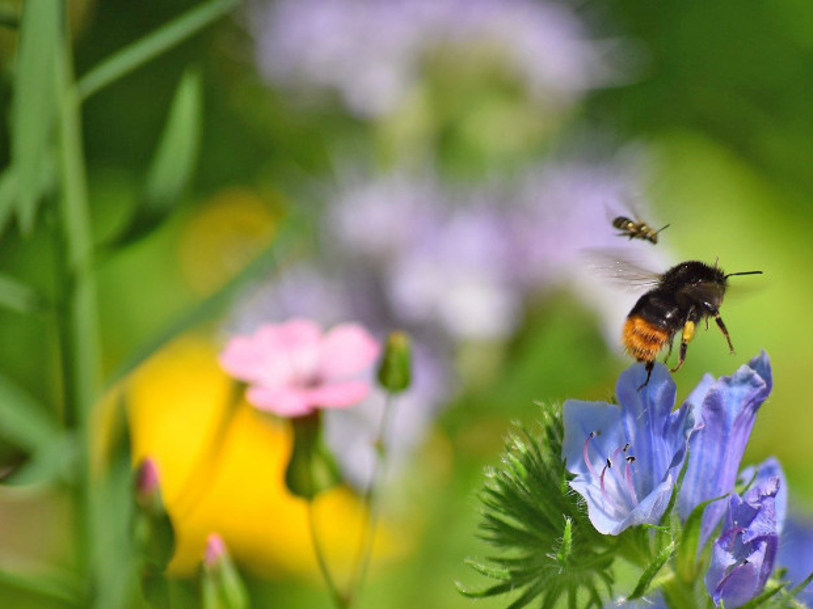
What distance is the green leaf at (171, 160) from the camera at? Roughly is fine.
30 cm
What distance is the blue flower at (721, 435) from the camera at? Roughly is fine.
25 cm
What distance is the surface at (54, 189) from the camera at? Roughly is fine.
30 cm
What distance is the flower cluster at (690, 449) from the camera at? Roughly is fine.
25 cm
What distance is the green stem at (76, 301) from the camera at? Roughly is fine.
30 cm
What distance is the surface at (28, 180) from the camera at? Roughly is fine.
28 cm
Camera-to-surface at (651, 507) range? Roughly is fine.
24 cm
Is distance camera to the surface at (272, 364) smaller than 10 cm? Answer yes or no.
no
